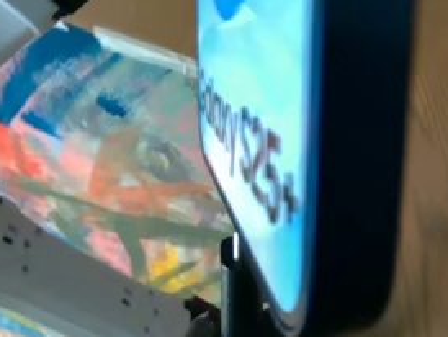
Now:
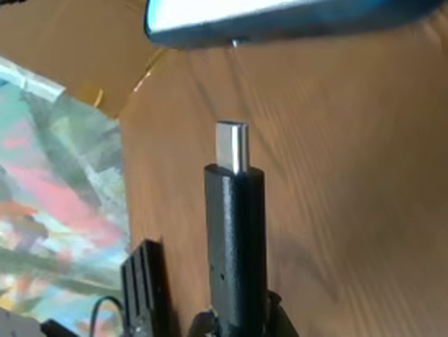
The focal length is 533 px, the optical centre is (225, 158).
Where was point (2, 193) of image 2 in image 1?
[180, 174]
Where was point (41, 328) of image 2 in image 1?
[185, 304]
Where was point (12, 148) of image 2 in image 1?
[183, 131]
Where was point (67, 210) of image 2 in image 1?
hidden
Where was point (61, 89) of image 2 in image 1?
hidden
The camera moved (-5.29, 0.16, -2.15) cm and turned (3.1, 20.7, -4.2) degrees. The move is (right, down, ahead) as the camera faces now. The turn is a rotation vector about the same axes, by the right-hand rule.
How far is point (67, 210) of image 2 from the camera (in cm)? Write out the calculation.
In image 1: hidden, so can't triangulate
Depth by eye ≈ 109.5 cm
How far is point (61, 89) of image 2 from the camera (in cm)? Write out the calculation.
In image 1: hidden, so can't triangulate
Depth by eye ≈ 90.9 cm
